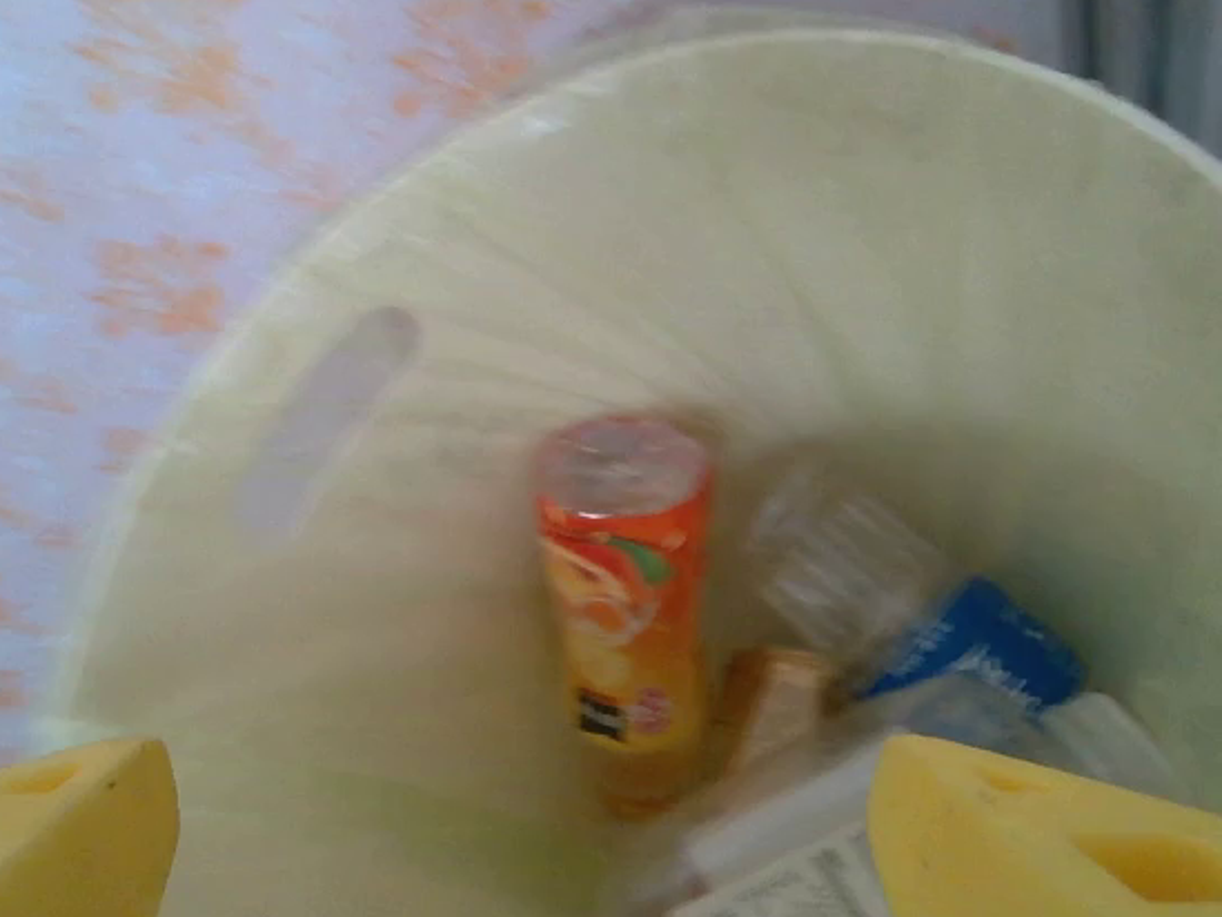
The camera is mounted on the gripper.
| the orange bottle observed depth | 30.2 centimeters |
| the orange bottle aperture needed | 5.1 centimeters |
| the bin distance from viewpoint | 22.1 centimeters |
